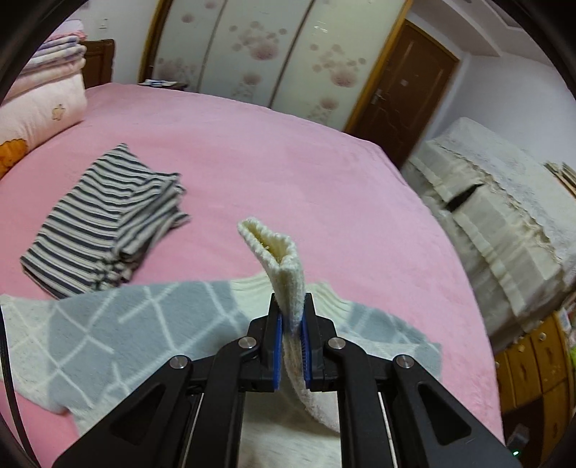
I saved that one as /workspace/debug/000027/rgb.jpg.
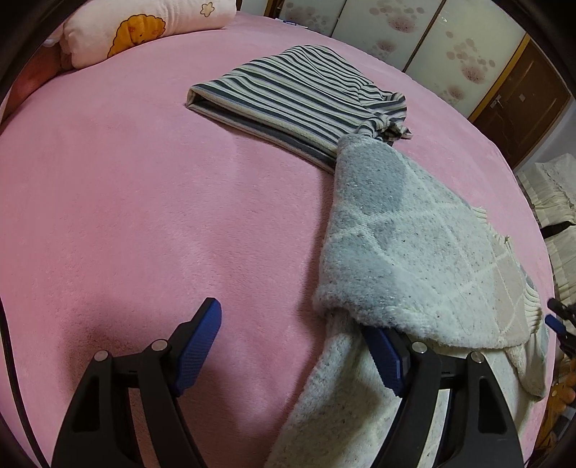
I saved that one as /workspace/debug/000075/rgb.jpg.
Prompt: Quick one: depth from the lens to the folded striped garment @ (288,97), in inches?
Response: 8.3 inches.

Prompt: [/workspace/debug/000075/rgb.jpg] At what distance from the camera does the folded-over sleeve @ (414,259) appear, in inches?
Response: 4.7 inches.

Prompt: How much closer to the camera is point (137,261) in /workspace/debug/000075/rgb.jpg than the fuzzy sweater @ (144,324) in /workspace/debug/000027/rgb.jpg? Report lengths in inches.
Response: 3.6 inches.

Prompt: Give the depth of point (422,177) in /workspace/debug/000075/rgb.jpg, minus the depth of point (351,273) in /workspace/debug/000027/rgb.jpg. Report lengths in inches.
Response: -9.0 inches.

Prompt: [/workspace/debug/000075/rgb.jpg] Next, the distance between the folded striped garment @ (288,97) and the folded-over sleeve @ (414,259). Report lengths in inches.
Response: 8.3 inches.

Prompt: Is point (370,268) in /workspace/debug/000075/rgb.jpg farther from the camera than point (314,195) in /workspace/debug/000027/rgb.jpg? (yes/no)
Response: No.

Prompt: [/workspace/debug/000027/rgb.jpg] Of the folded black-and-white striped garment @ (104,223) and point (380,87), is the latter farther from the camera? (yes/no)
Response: Yes.

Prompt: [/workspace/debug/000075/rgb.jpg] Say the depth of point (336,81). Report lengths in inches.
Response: 10.3 inches.

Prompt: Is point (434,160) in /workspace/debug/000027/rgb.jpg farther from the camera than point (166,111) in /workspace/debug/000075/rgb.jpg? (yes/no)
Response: Yes.

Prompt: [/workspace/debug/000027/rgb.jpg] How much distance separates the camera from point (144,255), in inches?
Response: 10.7 inches.

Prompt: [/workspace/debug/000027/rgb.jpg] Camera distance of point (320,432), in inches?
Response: 7.1 inches.

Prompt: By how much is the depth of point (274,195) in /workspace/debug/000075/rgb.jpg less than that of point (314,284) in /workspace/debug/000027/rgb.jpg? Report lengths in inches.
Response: 6.6 inches.

